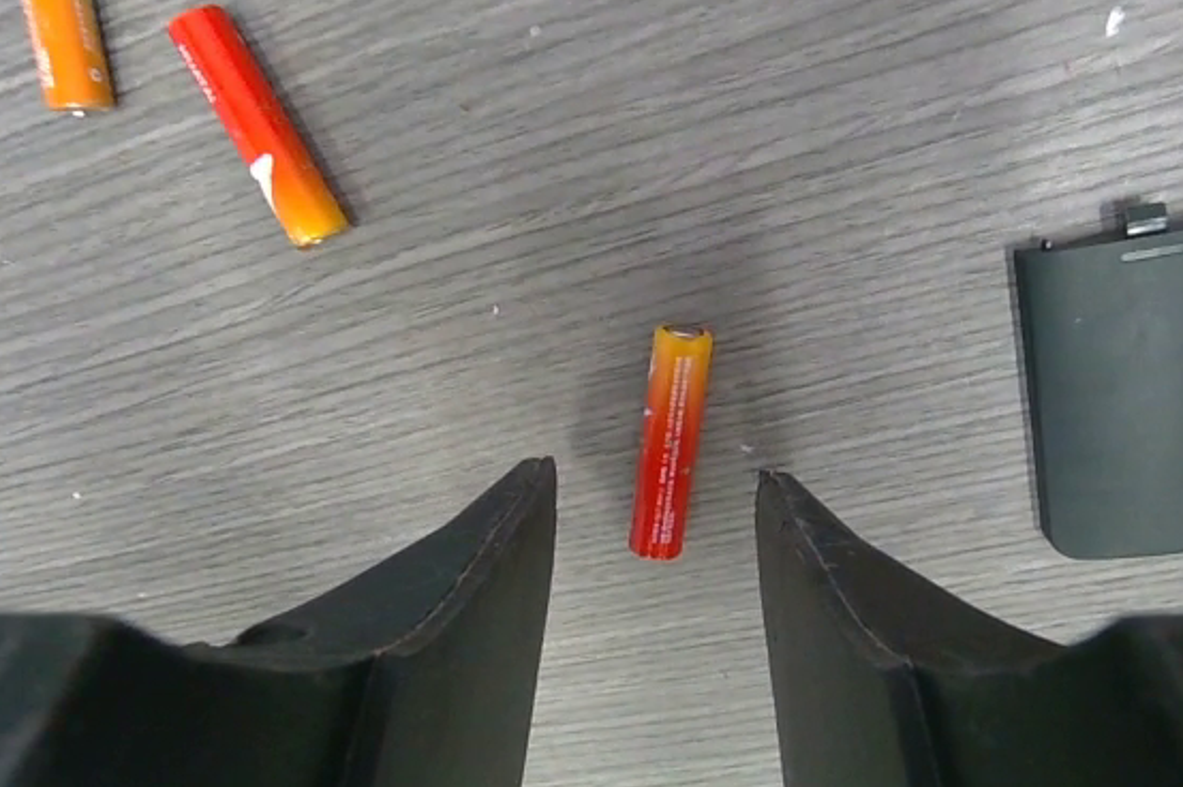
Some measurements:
- Quick one: depth of the orange battery seen at <206, 37>?
A: 11 inches
B: 21 inches
C: 6 inches
- C
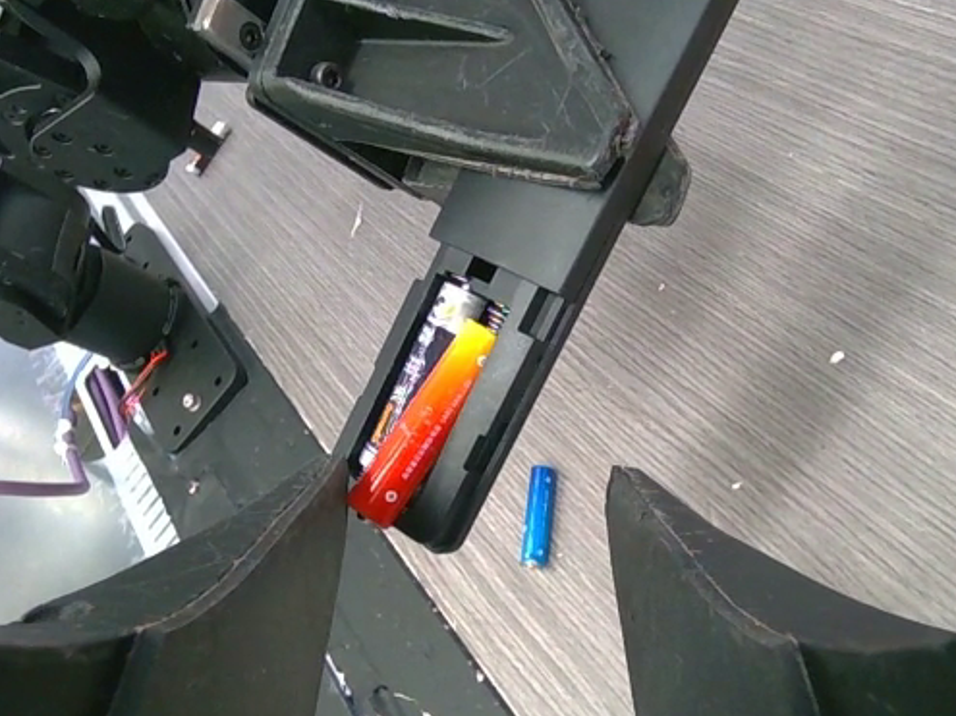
- Quick one: depth of the orange battery seen at <402, 464>?
A: 6 inches
B: 18 inches
C: 10 inches
- A
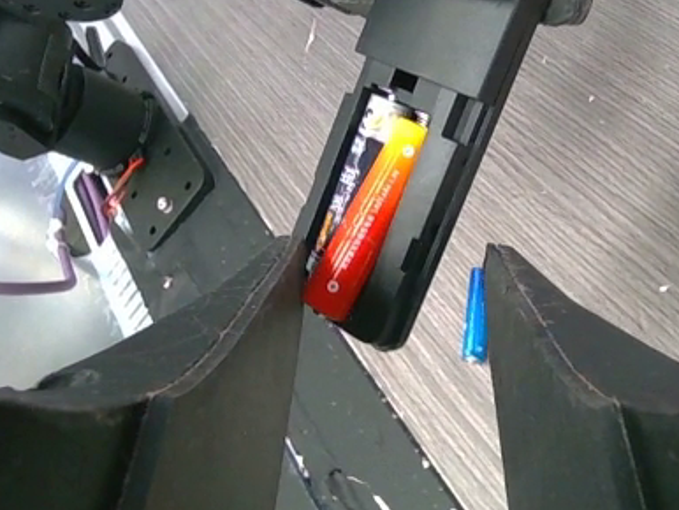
- Quick one: depth of the orange battery seen at <335, 285>?
A: 5 inches
B: 3 inches
- A
